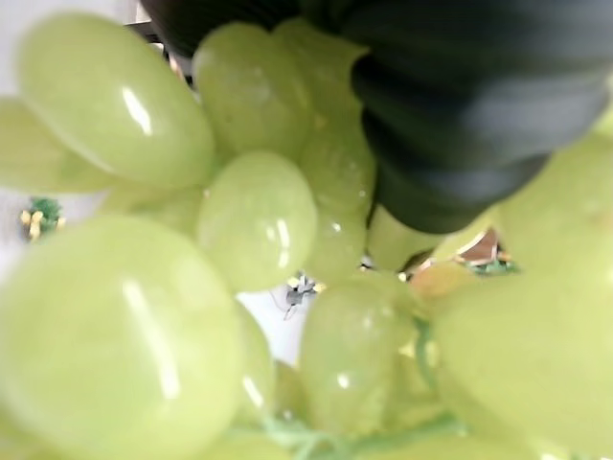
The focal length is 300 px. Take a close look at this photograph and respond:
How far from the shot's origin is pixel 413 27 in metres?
0.043

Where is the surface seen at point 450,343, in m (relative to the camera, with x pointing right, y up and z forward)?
(0.033, -0.023, 0.072)

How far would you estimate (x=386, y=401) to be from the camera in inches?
3.02

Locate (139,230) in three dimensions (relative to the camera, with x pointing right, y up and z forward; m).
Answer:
(-0.036, 0.003, 0.062)

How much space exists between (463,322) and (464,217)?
0.025 meters

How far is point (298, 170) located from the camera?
72 mm

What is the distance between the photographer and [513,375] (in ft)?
0.207

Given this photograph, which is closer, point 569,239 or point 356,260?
point 569,239

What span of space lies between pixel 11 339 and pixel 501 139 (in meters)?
0.093

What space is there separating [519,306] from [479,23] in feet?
0.174

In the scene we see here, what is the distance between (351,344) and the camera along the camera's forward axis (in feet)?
0.246

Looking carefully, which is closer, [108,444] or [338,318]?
[108,444]

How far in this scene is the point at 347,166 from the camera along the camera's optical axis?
0.228 ft

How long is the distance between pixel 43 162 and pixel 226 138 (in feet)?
0.133

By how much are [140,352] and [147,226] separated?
2.5 cm

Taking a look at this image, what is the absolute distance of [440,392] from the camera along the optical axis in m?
0.076

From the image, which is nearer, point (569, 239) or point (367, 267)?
point (569, 239)

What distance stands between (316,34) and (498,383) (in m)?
0.085

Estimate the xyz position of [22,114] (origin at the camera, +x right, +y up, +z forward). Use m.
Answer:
(-0.064, 0.029, 0.065)

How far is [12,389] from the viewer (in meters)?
0.055

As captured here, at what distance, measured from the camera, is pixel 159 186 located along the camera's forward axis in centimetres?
7.0
